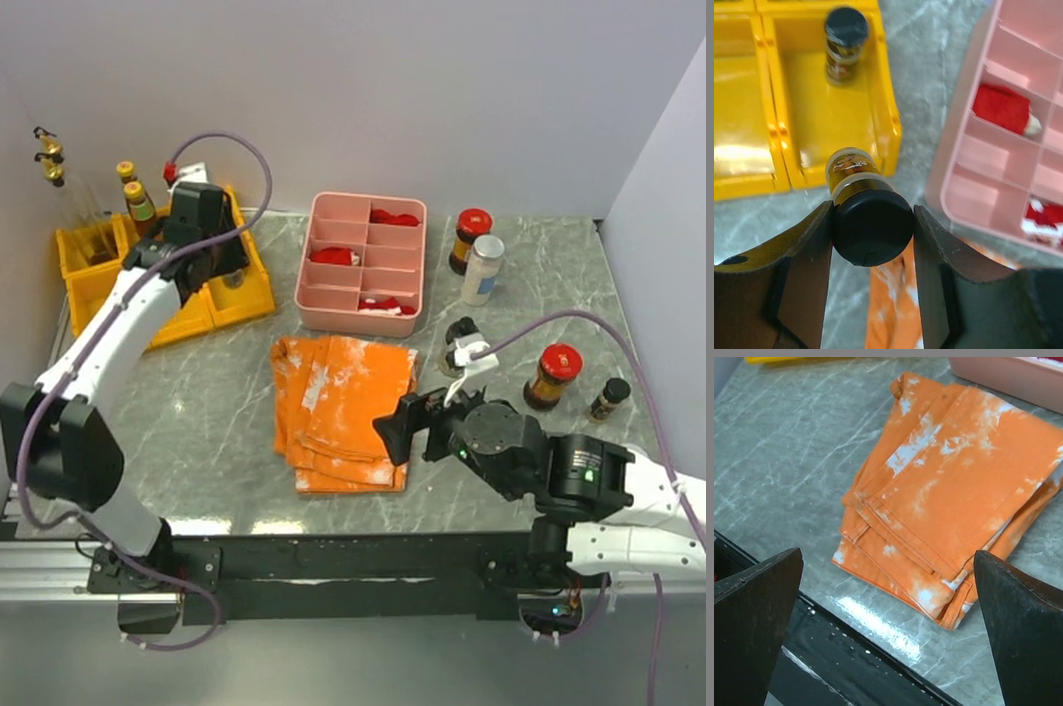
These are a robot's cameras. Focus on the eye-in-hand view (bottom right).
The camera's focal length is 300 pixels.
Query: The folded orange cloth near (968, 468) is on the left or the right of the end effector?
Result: Right
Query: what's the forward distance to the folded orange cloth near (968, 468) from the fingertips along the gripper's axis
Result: 21.1 cm
